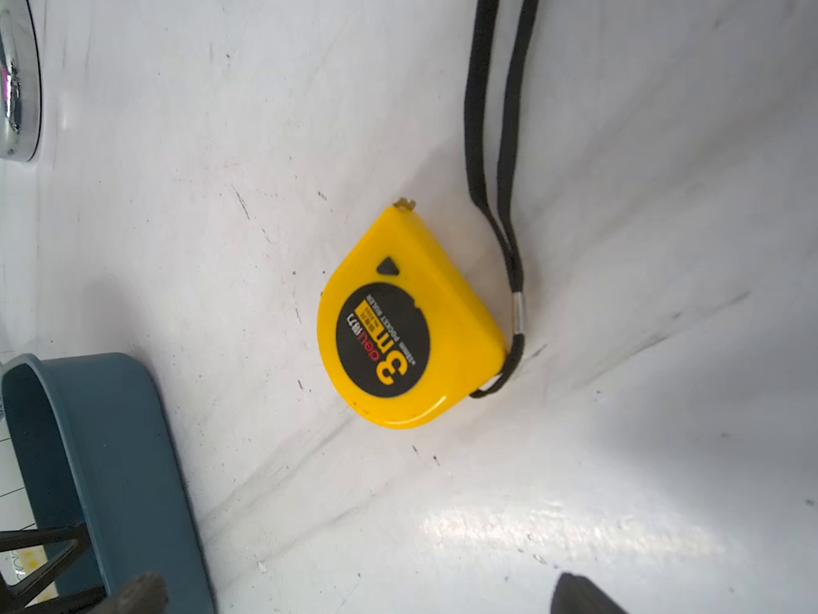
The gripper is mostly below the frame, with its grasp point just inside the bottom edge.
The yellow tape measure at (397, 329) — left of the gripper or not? no
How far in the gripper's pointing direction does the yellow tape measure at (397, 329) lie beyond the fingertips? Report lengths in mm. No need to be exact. around 56 millimeters
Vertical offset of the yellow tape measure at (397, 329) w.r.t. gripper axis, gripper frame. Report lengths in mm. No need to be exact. up 40 millimeters
